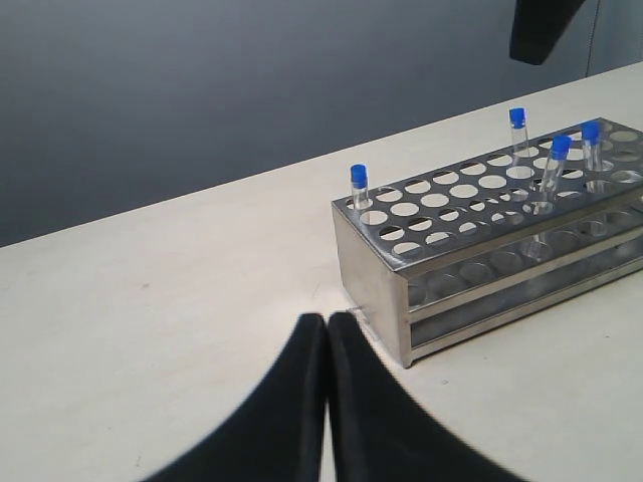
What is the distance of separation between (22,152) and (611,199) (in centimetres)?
91.0

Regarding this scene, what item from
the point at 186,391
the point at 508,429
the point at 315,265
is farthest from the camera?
the point at 315,265

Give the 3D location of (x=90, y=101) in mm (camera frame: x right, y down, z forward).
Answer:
(-401, -205, 875)

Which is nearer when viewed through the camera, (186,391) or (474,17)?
(186,391)

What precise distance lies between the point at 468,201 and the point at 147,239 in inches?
14.88

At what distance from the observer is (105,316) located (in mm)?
470

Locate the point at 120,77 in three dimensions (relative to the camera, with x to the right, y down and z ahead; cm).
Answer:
(-34.8, -24.6, 87.0)

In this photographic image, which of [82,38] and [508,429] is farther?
[82,38]

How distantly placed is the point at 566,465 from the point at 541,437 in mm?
21

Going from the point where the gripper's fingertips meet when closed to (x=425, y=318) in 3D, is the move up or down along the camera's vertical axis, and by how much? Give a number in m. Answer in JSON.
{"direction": "down", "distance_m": 0.038}

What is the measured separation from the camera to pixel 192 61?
2.913ft

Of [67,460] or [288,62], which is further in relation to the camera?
[288,62]

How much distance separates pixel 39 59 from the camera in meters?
0.831

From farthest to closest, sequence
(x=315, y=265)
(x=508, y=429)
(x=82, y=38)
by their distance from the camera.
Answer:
1. (x=82, y=38)
2. (x=315, y=265)
3. (x=508, y=429)

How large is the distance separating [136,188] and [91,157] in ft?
0.307

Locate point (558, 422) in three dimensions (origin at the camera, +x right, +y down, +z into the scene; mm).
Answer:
(144, 123, 302)

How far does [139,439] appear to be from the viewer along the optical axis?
13.49 inches

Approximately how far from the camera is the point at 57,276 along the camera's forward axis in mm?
546

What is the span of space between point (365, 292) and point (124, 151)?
2.266 feet

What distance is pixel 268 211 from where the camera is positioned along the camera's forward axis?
23.66 inches

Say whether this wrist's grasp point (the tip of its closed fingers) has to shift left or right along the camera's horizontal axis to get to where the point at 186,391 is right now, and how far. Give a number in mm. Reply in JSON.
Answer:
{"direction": "left", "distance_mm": 102}

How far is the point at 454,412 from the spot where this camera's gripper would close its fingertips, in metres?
0.236

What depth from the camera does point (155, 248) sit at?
0.565 metres

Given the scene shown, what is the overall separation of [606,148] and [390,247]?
0.230m

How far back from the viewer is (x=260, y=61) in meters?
0.924

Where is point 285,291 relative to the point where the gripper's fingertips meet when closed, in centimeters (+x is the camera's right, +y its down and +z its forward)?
(-3.3, 3.6, 33.8)

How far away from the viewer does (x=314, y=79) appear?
0.973 meters
